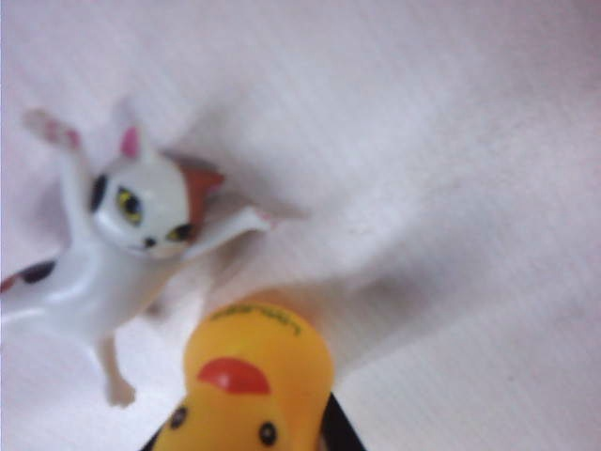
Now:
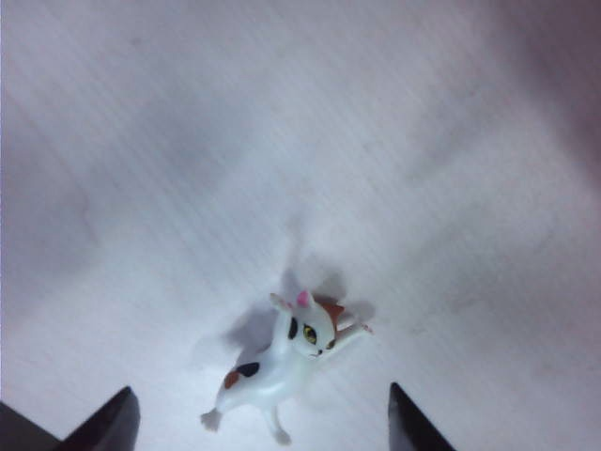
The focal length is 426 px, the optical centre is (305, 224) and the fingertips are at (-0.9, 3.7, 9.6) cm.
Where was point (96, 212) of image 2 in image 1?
out of view
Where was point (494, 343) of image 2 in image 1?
[491, 262]
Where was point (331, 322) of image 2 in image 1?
[184, 194]
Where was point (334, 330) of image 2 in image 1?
[191, 208]
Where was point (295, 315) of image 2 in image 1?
[107, 170]
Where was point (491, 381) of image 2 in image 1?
[480, 328]
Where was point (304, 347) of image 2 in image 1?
[118, 230]
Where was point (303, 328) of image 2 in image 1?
[116, 194]
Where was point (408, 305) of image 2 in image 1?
[344, 183]
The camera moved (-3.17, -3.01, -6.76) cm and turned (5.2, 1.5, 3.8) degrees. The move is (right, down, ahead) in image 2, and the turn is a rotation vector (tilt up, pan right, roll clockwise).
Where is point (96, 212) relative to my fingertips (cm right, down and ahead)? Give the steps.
In image 1: out of view, so can't triangulate
Depth ≈ 14.2 cm
Right of the camera = (x - centre x) * depth / focal length = (96 - 305) * 14.2 / 426 = -7.0 cm
Down from the camera = (y - centre y) * depth / focal length = (212 - 224) * 14.2 / 426 = -0.4 cm
From the fingertips = (right, down, depth) - fingertips = (-7.0, -0.4, 14.2) - (-0.9, 3.7, 9.6) = (-6.1, -4.1, 4.6) cm
Between the fingers? no
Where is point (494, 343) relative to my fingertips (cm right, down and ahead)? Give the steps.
In image 1: (491, 262)
Lens distortion: small
Without the rotation = (491, 262) rotated by (-5.2, -1.5, -3.8) degrees = (483, 289)
Parallax in y = 289 - 343 = -54 px
Pixels from centre = 289 - 224 = 65 px
Depth = (focal length * move down - pixels from centre * move ahead) / parallax = (426 * (-3.01) - 65 * (-6.76)) / (-54) = (-1282.26 - (-439.4)) / (-54) = -842.86 / (-54) = 15.6 cm
Right of the camera = (x - centre x) * depth / focal length = (494 - 305) * 15.6 / 426 = 6.9 cm
Down from the camera = (y - centre y) * depth / focal length = (343 - 224) * 15.6 / 426 = 4.4 cm
From the fingertips = (right, down, depth) - fingertips = (6.9, 4.4, 15.6) - (-0.9, 3.7, 9.6) = (7.8, 0.7, 6.0) cm
Between the fingers? no
